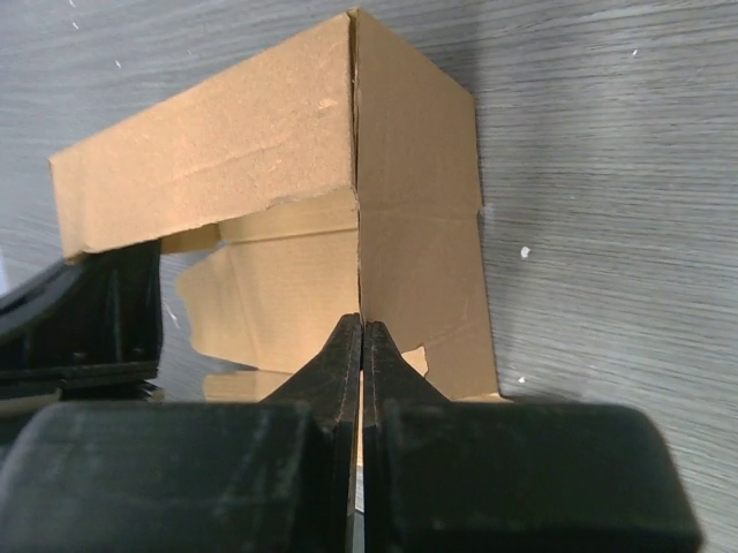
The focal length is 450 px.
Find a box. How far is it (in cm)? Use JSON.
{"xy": [318, 161], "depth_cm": 12.8}
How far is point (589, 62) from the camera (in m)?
0.167
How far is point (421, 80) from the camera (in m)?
0.153
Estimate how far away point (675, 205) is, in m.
0.164
